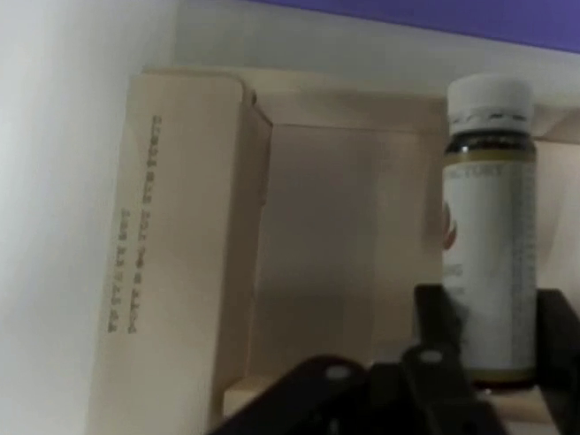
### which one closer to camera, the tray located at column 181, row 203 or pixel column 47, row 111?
tray located at column 181, row 203

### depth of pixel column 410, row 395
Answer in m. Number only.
0.110

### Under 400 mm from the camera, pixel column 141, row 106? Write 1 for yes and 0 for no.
1

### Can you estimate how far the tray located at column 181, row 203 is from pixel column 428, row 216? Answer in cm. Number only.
7.3

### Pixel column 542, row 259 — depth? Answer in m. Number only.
0.188

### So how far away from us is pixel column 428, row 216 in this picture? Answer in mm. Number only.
197

